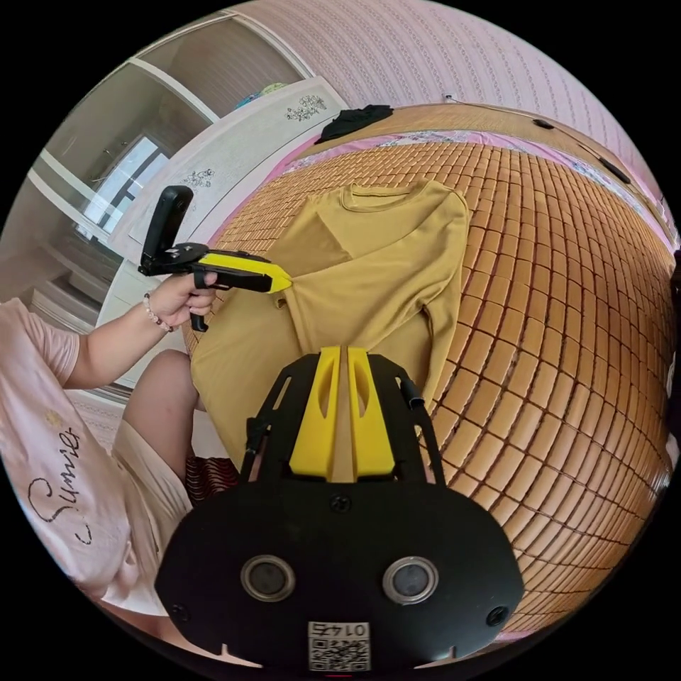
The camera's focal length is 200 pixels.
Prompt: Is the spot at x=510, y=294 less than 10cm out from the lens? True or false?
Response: false

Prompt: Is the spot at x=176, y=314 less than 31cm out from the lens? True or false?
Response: true

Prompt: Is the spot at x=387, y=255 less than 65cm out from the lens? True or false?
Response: true

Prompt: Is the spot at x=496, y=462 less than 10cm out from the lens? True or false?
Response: false

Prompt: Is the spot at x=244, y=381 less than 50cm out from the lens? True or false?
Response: true

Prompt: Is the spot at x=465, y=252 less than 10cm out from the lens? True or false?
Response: false

